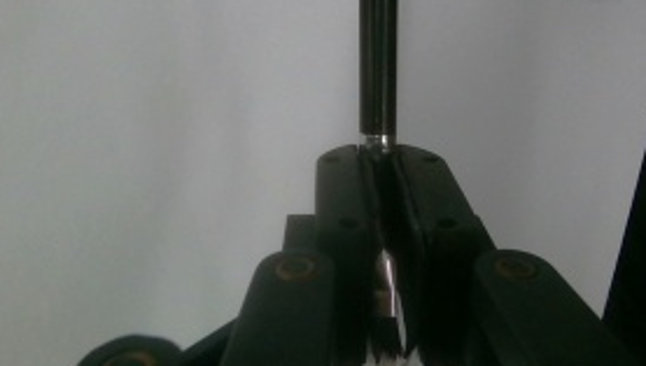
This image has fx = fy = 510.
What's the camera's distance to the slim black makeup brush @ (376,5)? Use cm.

approx. 9.8 centimetres

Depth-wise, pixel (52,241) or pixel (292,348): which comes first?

pixel (292,348)

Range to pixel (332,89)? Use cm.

approx. 17.4 centimetres

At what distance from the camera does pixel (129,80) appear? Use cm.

approx. 16.6 centimetres

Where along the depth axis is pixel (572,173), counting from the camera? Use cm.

approx. 18.3 centimetres

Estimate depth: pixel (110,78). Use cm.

approx. 16.6 centimetres

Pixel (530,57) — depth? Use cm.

approx. 18.0 centimetres

